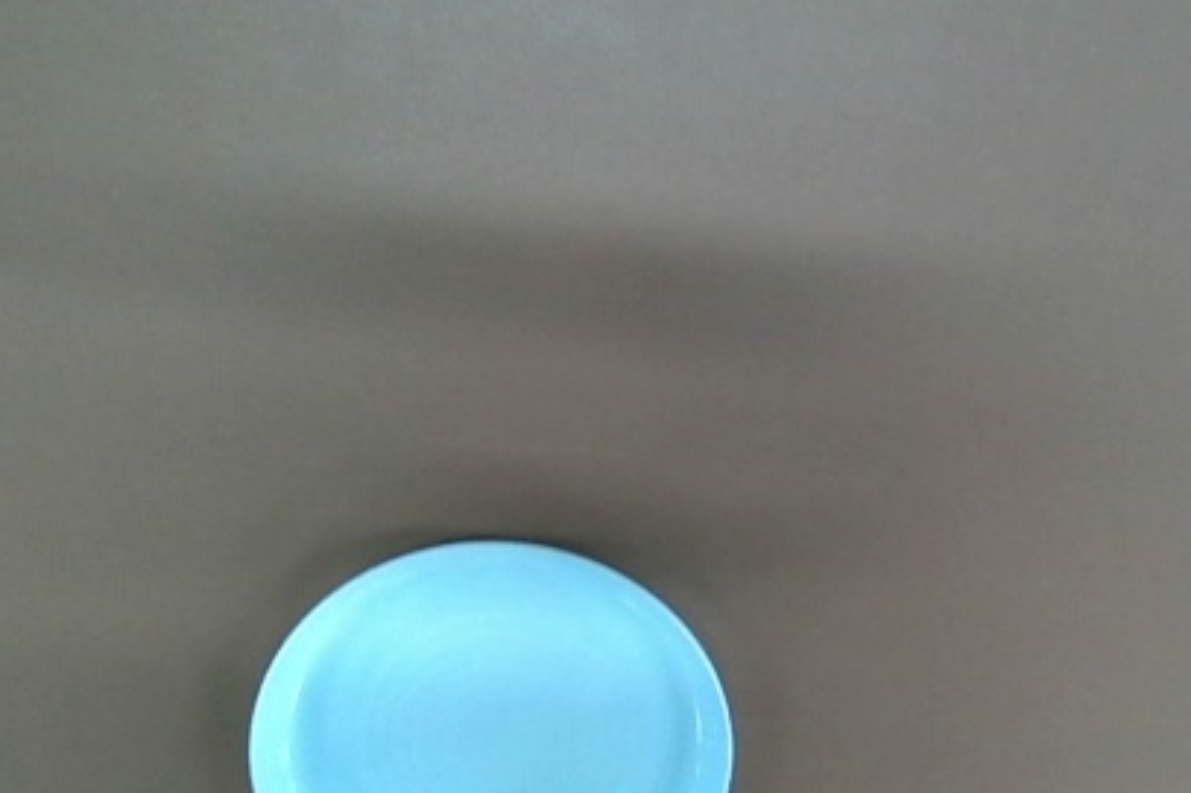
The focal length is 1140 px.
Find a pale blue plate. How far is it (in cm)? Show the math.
Location: (496, 733)
Opposite edges: (250, 750), (730, 750)
Size in pixels = 730 - 250 = 480 px
Physical size ≈ 18.6 cm
Distance from the camera = focal length * physical size / size in pixels = 1140 * 18.6 / 480 = 44.2 cm
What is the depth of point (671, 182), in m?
0.393
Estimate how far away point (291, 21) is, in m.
0.367
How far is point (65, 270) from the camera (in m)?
0.384
